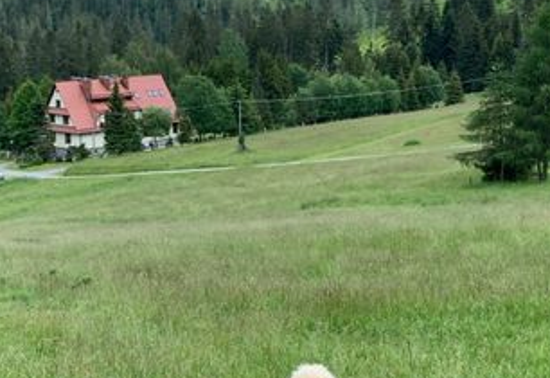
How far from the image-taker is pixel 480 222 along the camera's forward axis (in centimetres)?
2045

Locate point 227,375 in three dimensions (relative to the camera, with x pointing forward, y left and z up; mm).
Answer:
(7358, 487, -1888)

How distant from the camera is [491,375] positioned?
7024 mm

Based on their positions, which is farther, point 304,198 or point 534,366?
point 304,198

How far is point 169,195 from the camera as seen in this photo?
55.1 meters

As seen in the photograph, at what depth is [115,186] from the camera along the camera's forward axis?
65.4m

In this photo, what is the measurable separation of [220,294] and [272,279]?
163cm

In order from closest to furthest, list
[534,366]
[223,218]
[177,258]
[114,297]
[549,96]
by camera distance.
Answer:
[534,366] → [114,297] → [177,258] → [223,218] → [549,96]

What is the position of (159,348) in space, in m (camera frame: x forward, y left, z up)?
(8.39, 1.35, -1.86)

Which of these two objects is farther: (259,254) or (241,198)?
(241,198)

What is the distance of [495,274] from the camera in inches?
489

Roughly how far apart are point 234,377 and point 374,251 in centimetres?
940

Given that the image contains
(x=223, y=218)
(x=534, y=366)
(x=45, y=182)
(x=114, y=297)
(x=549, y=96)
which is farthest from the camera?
(x=45, y=182)

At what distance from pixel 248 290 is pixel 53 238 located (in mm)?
19504

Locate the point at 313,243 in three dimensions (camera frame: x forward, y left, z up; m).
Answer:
(18.64, -0.95, -1.39)

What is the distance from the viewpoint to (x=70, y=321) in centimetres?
1034

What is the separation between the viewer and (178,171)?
71.8 meters

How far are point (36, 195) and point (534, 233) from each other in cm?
5592

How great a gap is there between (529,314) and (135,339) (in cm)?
508

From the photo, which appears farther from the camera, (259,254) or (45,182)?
(45,182)

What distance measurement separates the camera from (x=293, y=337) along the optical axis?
8871mm

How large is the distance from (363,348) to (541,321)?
8.72ft

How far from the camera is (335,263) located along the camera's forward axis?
14888 millimetres
